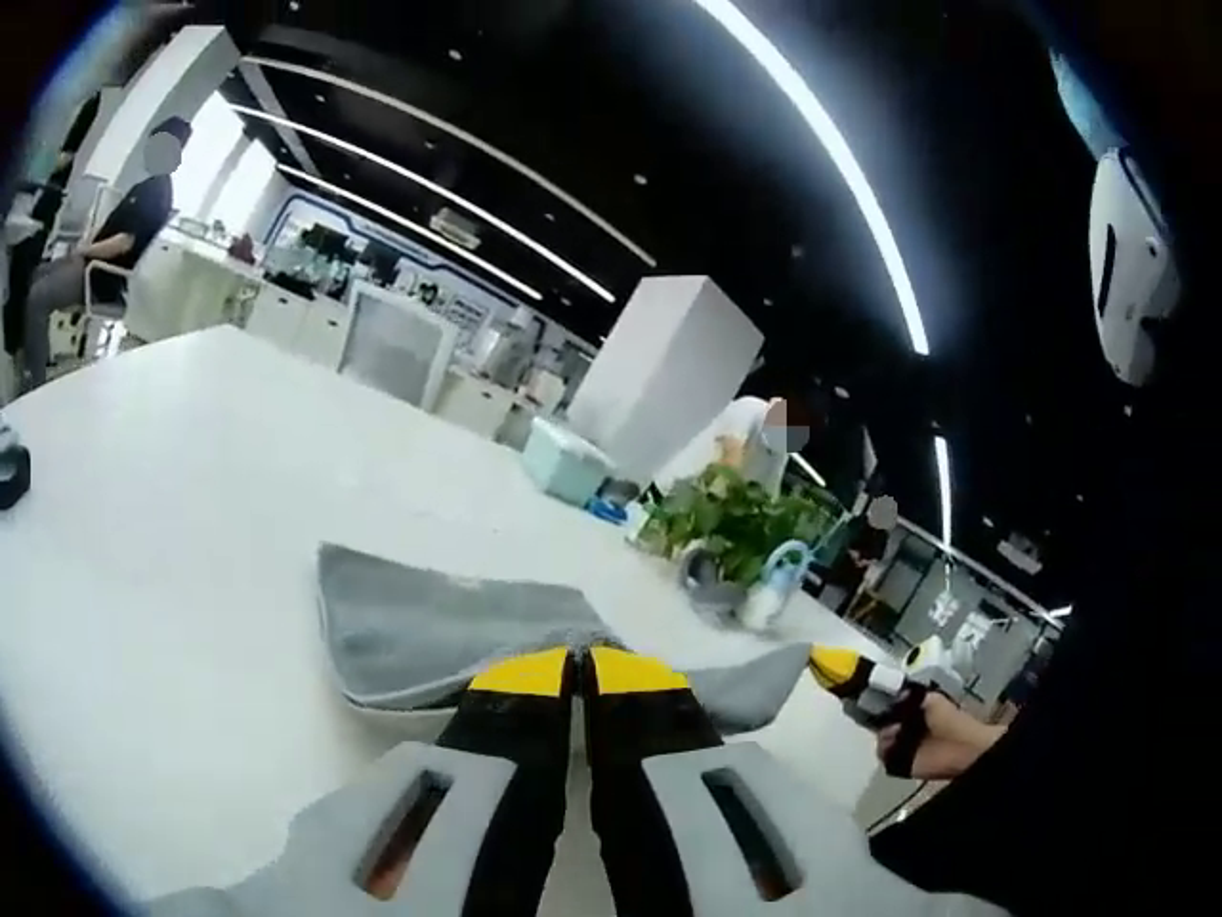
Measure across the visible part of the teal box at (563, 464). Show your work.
Real size: about 22.9 cm
Edges: (527, 440), (599, 488)
Size in pixels = sqrt((599 - 527)^2 + (488 - 440)^2) = 87 px
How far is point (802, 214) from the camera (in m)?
2.13
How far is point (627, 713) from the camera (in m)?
0.07
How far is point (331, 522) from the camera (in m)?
0.36
